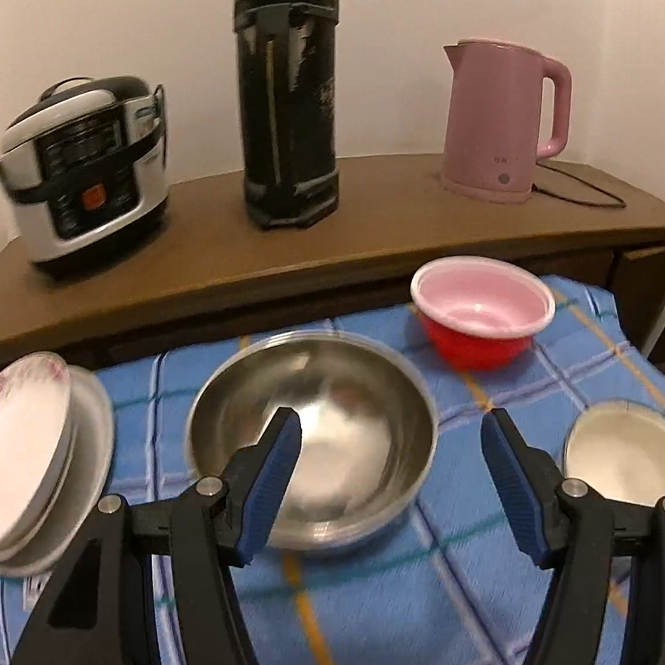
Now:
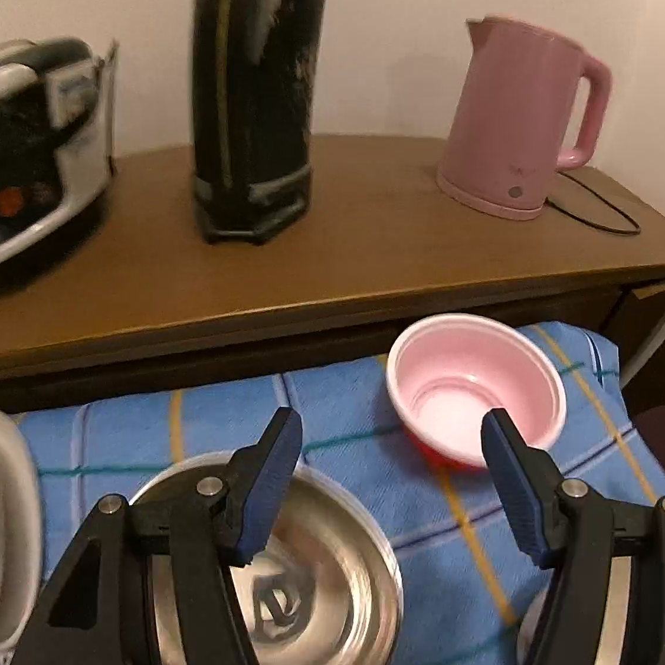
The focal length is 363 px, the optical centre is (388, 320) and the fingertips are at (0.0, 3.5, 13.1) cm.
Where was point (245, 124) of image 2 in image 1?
[289, 135]
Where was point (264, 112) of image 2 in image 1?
[302, 128]
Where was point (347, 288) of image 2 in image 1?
[378, 247]
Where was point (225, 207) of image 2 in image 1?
[275, 201]
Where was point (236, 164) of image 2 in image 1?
[283, 166]
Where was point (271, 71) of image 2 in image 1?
[304, 98]
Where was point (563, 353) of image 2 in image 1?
[559, 294]
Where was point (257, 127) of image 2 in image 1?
[297, 138]
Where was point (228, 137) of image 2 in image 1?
[277, 145]
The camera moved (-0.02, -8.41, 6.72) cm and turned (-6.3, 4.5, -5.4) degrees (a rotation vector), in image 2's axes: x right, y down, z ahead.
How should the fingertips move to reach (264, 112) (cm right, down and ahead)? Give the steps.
Match in image 1: (302, 128)
Lens distortion: too large to triangulate
Depth ≈ 22.1 cm
Right of the camera ≈ -9.0 cm
Down from the camera ≈ -15.1 cm
Offset = (right, down, depth) - fingertips = (-9.0, -15.1, 22.1) - (0.0, 3.5, 13.1) = (-9.0, -18.6, 9.0) cm
Is that point where the fingertips would close? no
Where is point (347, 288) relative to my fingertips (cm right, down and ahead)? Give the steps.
Match in image 1: (378, 247)
Lens distortion: small
With the camera's turn undone = (378, 247) rotated by (6.3, -4.5, 5.4) degrees = (358, 202)
Disparity in y = 202 - 288 = -86 px
Pixels from centre = 202 - 320 = -118 px
Depth = (focal length · move down - pixels from centre · move ahead) / disparity = (363 · (-8.41) - (-118) · 6.72) / (-86) = (-3052.83 - (-792.96)) / (-86) = -2259.87 / (-86) = 26.3 cm
Right of the camera = (x - centre x) · depth / focal length = (347 - 388) · 26.3 / 363 = -3.0 cm
Down from the camera = (y - centre y) · depth / focal length = (288 - 320) · 26.3 / 363 = -2.3 cm
Offset = (right, down, depth) - fingertips = (-3.0, -2.3, 26.3) - (0.0, 3.5, 13.1) = (-3.0, -5.8, 13.2) cm
Is that point where the fingertips would close? no
